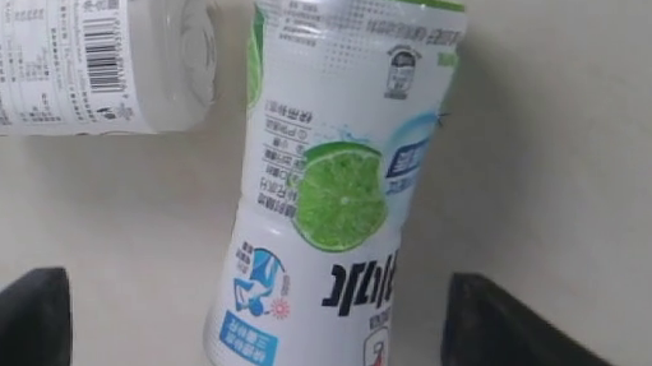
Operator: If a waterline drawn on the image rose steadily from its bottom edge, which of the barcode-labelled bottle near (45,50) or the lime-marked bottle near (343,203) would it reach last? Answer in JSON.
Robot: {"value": "the barcode-labelled bottle"}
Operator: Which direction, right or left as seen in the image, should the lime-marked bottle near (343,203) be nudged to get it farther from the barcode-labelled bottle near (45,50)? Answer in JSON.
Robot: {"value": "right"}
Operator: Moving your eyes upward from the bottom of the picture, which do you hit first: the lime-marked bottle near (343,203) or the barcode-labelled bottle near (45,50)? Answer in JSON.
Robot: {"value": "the lime-marked bottle"}
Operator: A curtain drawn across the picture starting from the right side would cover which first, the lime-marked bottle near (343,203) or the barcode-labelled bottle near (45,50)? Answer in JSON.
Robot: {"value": "the lime-marked bottle"}
